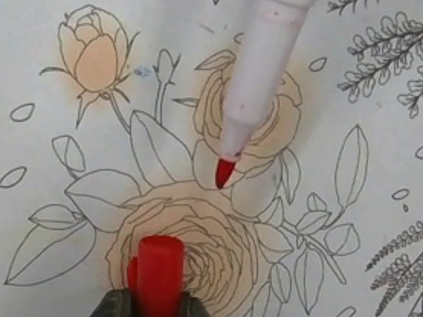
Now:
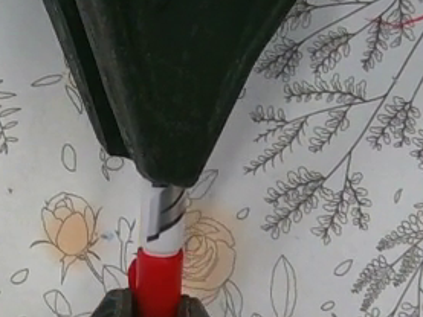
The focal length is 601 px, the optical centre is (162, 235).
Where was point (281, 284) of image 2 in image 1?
[350, 161]
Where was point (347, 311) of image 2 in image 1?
[421, 203]
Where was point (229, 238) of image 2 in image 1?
[296, 94]
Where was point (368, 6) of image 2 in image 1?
out of view
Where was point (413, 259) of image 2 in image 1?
out of view
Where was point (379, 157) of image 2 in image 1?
out of view
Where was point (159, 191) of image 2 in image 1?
moved
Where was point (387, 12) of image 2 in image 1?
out of view
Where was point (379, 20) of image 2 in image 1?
out of view
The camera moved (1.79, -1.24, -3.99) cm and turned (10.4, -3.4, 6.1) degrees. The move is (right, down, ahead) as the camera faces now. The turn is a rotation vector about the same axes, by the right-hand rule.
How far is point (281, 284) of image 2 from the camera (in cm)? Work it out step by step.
Match in image 1: (350, 161)
Lens distortion: small
Corrected for the turn = (350, 161) rotated by (-10.4, 3.4, -6.1) degrees = (385, 248)
Disparity in x = 385 - 281 = 104 px
Pixels from centre = 385 - 162 = 223 px
Depth = (focal length * move right - pixels from centre * move ahead) / disparity = (601 * 1.79 - 223 * (-3.99)) / 104 = (1075.79 - (-889.77)) / 104 = 1965.56 / 104 = 18.9 cm
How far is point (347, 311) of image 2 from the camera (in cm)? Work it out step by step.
Match in image 1: (421, 203)
Lens distortion: small
Corrected for the turn = (421, 203) rotated by (-10.4, 3.4, -6.1) degrees = (466, 283)
Disparity in x = 466 - 347 = 119 px
Pixels from centre = 466 - 162 = 304 px
Depth = (focal length * move right - pixels from centre * move ahead) / disparity = (601 * 1.79 - 304 * (-3.99)) / 119 = (1075.79 - (-1212.96)) / 119 = 2288.75 / 119 = 19.2 cm
